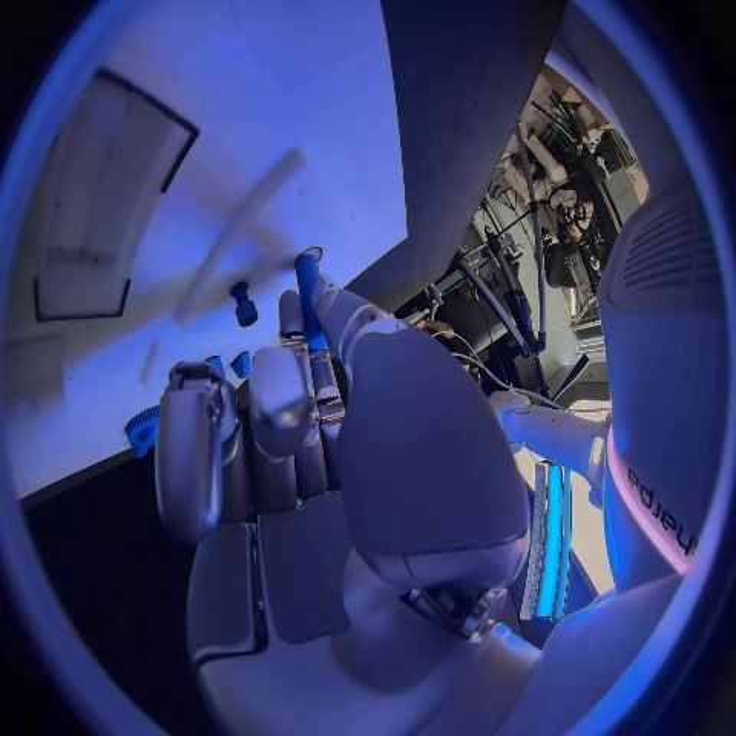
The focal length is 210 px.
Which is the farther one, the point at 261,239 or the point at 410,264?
the point at 410,264

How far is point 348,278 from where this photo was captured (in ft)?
0.725

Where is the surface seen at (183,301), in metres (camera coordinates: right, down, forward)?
(-0.105, -0.031, 0.090)

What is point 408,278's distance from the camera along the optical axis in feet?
1.294

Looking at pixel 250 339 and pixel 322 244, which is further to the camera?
pixel 250 339

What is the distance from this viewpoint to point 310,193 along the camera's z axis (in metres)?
0.089

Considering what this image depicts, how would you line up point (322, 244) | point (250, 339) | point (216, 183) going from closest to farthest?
point (216, 183)
point (322, 244)
point (250, 339)

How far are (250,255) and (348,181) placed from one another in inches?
2.56

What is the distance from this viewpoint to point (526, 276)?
6.276 feet

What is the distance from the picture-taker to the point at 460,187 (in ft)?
0.583

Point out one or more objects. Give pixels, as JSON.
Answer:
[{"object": "slim blue peg", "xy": [307, 296]}]

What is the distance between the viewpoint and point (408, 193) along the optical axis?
0.491ft

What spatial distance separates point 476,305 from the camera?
1458mm

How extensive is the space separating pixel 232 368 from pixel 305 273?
13.2 centimetres

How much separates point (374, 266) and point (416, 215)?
73mm

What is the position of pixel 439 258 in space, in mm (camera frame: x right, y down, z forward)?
(160, -183, 393)

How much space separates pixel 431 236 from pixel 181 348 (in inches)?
12.22

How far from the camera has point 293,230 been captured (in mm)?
103
